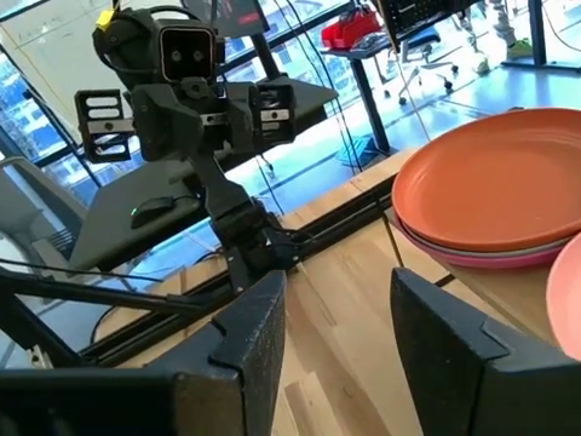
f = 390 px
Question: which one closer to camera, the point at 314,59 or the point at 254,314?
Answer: the point at 254,314

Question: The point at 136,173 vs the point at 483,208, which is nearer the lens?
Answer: the point at 483,208

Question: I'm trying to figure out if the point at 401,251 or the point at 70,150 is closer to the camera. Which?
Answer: the point at 401,251

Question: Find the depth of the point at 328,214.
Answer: 29.6 in

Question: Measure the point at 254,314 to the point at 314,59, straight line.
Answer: 137.5 in

